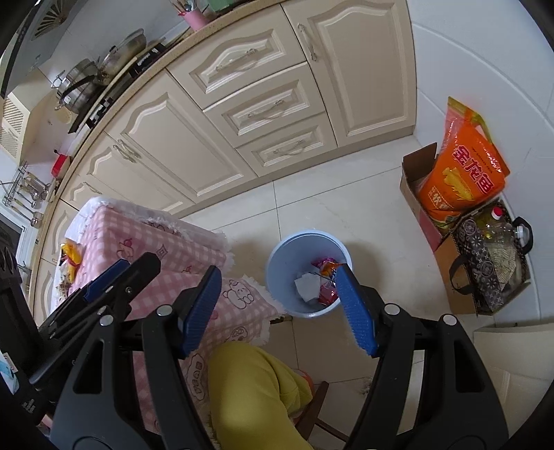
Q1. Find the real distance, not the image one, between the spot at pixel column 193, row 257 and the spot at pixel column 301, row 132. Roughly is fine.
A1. 65 cm.

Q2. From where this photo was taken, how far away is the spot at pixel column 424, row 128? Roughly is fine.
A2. 73 cm.

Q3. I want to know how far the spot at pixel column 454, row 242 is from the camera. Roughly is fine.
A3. 40 cm.

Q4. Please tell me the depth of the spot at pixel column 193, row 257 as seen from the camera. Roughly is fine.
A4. 41 cm.

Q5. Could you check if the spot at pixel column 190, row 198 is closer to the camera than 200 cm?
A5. Yep.

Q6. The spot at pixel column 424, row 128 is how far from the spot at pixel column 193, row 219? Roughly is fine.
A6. 134 cm.

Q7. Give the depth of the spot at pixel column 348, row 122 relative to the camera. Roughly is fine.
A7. 79 cm.

